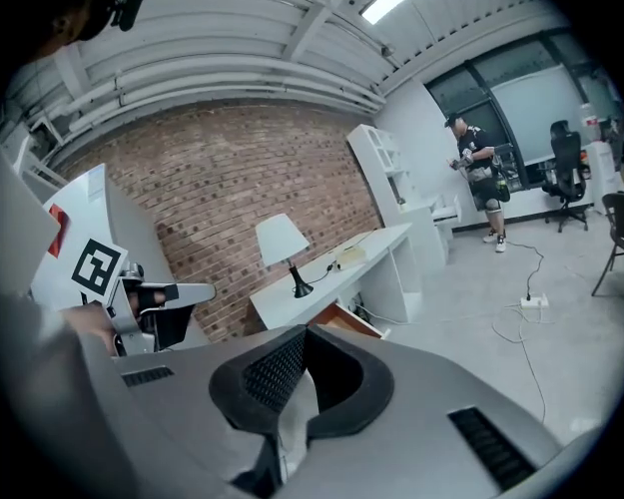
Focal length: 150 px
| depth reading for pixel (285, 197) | 1215 mm |
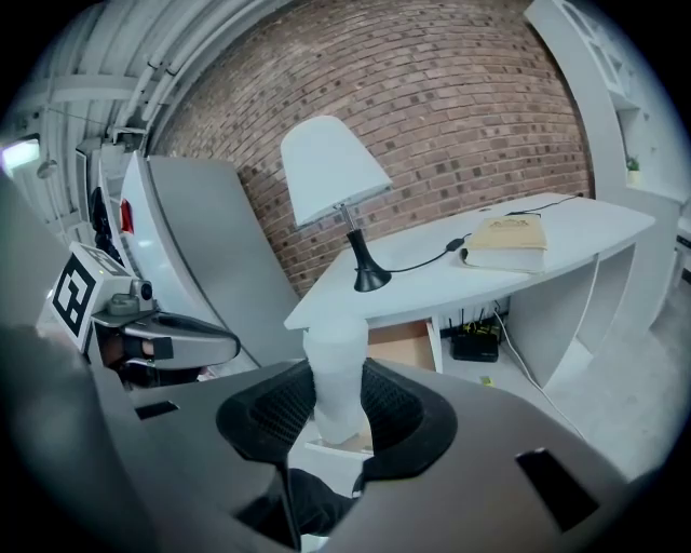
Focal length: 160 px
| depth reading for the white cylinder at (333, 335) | 94 mm |
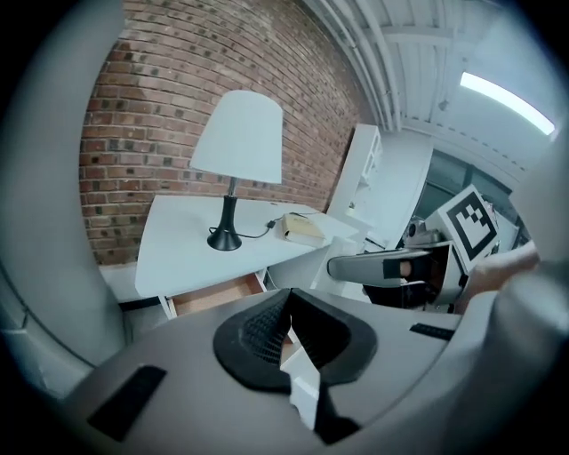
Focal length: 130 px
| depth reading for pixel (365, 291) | 143 mm |
